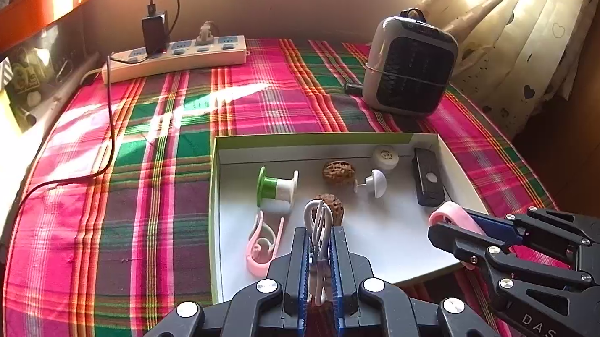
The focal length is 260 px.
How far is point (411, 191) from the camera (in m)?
0.256
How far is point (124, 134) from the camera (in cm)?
24.1
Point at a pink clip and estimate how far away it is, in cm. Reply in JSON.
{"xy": [262, 248], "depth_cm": 17.6}
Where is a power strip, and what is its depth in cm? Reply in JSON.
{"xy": [227, 51], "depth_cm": 35.8}
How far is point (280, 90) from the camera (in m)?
0.341
